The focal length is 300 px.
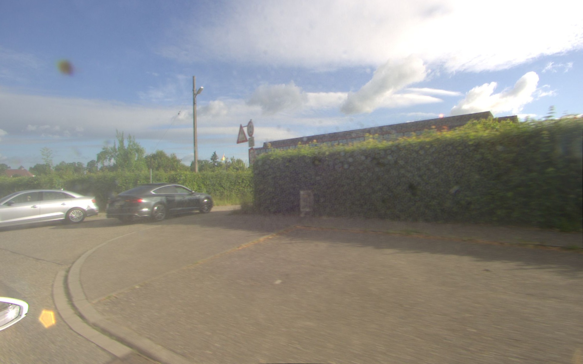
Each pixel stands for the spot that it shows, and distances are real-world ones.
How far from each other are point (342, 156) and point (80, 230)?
8.55m

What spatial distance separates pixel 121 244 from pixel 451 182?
26.5 feet

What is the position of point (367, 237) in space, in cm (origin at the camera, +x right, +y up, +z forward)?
(167, -107, 658)

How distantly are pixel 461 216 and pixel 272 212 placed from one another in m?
5.97

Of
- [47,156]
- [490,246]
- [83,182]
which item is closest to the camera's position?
[490,246]

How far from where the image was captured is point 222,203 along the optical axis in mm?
19068

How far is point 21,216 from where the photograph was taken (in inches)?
417

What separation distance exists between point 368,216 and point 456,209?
7.52 ft

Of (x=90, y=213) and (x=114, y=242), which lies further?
(x=90, y=213)

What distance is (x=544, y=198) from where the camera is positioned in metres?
6.51

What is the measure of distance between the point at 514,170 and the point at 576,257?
2485 mm

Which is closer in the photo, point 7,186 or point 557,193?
point 557,193

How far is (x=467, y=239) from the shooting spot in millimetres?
5983

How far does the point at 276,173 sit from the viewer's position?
34.5 ft

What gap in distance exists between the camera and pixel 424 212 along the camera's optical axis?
7.82 m

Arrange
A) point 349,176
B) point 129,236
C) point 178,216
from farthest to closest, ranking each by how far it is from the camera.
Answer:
point 178,216 → point 349,176 → point 129,236

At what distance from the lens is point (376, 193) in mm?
8629

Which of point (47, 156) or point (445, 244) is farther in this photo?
point (47, 156)

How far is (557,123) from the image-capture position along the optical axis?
6.52m

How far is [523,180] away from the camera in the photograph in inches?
261

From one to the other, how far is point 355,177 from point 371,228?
6.94ft

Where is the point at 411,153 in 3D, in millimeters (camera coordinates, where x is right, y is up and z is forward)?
(3211, 870, 8001)

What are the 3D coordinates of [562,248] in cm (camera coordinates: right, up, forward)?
(474, -102, 521)
